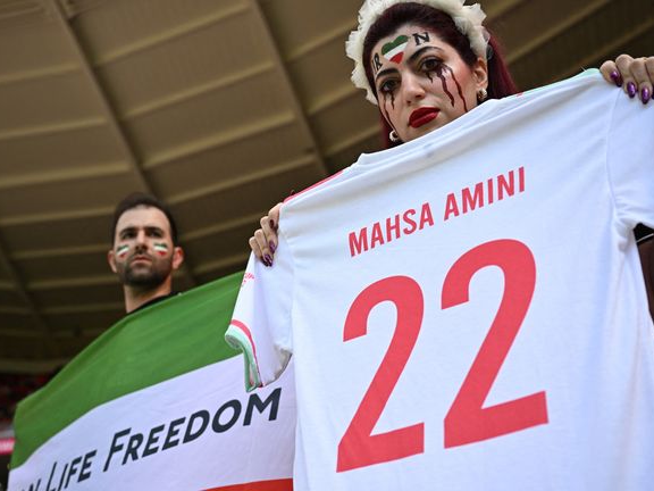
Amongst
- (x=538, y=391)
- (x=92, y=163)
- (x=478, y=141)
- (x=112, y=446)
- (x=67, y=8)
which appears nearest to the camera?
(x=538, y=391)

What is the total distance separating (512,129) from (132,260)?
1829 mm

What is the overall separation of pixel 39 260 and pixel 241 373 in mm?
12761

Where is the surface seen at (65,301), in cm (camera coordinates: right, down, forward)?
(-501, 108, 1527)

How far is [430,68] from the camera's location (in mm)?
1846

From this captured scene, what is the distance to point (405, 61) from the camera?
1.85 m

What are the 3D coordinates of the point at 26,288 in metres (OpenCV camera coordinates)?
(-5.52, 0.78, 14.64)

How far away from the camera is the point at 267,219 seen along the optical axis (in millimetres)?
1995

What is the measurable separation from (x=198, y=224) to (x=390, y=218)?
38.4 feet

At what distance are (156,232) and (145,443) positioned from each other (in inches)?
41.9

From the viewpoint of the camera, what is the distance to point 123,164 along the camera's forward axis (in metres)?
12.1

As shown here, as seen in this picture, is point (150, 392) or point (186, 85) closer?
point (150, 392)

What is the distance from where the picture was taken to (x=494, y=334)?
1.49 metres

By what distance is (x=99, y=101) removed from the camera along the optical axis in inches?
438

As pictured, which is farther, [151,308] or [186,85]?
[186,85]

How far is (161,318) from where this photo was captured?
2.64m

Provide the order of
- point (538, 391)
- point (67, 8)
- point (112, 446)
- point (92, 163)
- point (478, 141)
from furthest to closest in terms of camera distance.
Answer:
1. point (92, 163)
2. point (67, 8)
3. point (112, 446)
4. point (478, 141)
5. point (538, 391)

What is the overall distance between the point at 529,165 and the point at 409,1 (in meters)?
0.56

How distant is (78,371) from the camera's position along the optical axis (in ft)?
9.49

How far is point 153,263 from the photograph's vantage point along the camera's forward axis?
308cm

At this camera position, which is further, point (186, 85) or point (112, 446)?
point (186, 85)

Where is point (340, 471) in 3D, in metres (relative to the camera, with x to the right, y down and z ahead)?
(0.03, 0.44, 1.56)

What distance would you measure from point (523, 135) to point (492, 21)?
29.2 ft
